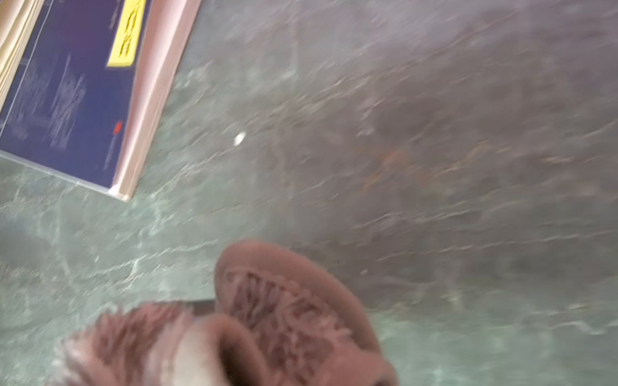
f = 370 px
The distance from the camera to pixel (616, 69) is 245 mm.
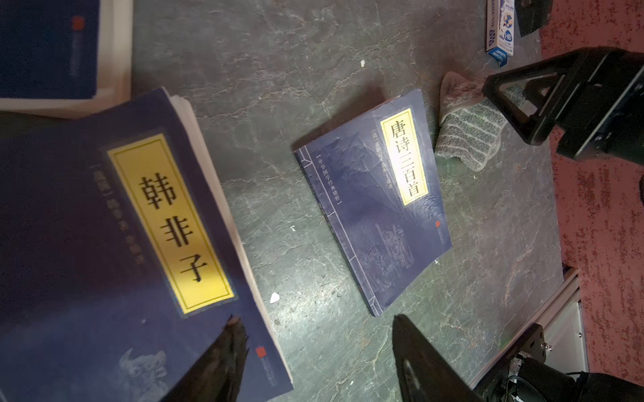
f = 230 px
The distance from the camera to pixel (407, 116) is 239 mm.
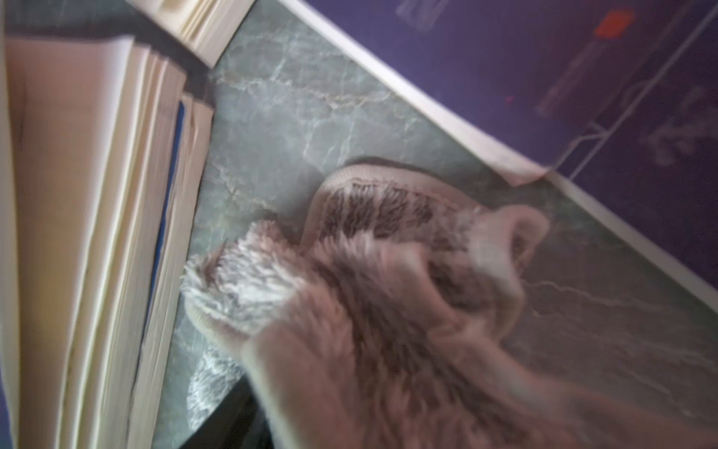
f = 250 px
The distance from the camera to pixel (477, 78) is 87 mm.
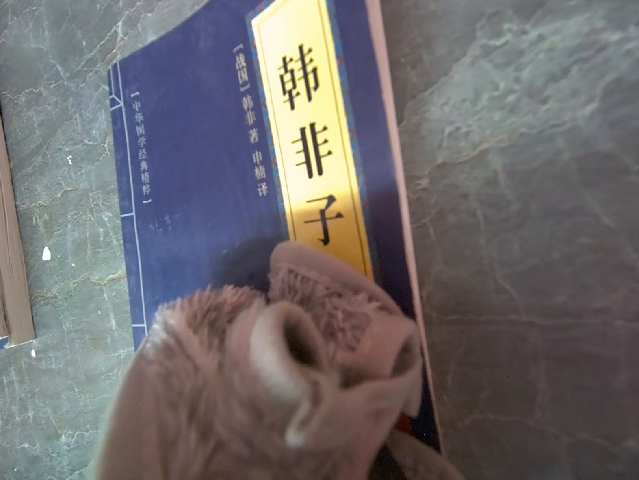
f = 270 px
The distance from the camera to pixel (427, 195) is 95 mm.
